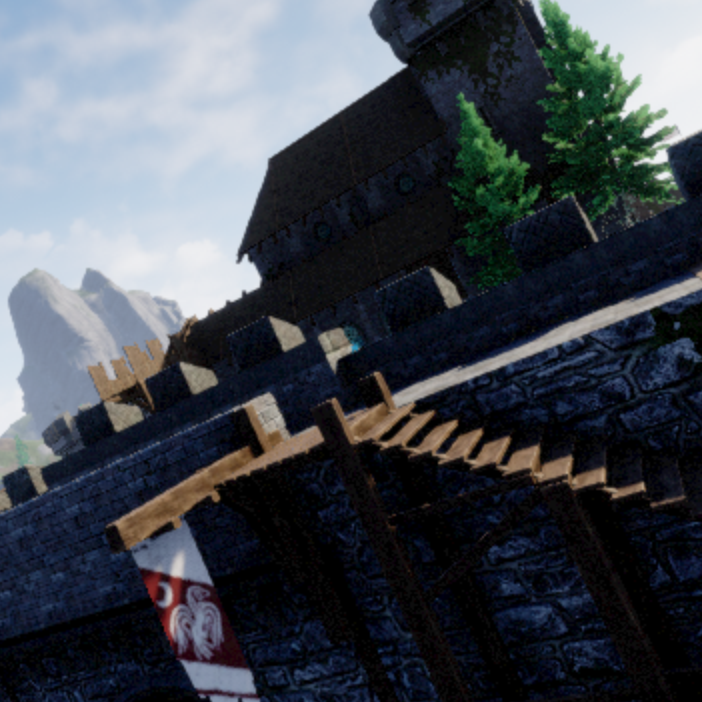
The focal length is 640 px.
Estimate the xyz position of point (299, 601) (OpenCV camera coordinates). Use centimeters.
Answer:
(-97, 437, 1148)

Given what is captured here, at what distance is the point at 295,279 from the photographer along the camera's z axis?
129ft

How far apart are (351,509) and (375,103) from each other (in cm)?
3428

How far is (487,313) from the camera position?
12.8 meters

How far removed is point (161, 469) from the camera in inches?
454

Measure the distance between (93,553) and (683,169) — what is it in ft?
42.8

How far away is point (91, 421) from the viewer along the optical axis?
1779 cm

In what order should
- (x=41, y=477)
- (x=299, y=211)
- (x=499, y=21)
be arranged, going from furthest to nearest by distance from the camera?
(x=299, y=211) > (x=499, y=21) > (x=41, y=477)

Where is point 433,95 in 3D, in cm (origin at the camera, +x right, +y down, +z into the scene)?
(451, -1457, 3601)

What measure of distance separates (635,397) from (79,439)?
66302 mm

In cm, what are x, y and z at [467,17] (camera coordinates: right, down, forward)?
(612, -1805, 3417)

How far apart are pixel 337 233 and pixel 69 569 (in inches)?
1167

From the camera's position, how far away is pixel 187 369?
16.5 m

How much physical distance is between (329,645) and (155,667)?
4245mm

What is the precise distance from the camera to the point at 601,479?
746cm

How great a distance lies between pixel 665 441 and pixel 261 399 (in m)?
6.15

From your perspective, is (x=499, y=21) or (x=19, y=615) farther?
(x=499, y=21)

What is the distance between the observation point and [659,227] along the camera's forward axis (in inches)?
451

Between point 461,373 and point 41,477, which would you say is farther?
point 41,477

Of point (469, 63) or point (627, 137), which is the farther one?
point (469, 63)

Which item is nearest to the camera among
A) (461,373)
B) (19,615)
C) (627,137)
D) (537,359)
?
(537,359)

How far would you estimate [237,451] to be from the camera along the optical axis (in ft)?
33.5

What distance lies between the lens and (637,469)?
791 centimetres
